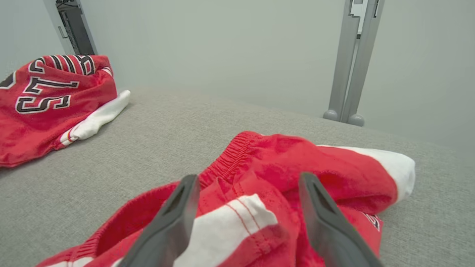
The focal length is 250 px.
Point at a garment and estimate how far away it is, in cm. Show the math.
Position in the image: (54, 100)
Opposite edges: (10, 74), (43, 155)
Apparent size = √((43 - 10)² + (155 - 74)²) = 87 px
Actual size ≈ 11.6 cm
Depth = focal length × actual size / apparent size = 250 × 11.6 / 87 = 33.3 cm
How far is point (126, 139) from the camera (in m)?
0.34
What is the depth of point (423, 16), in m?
0.47
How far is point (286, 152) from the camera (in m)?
0.19
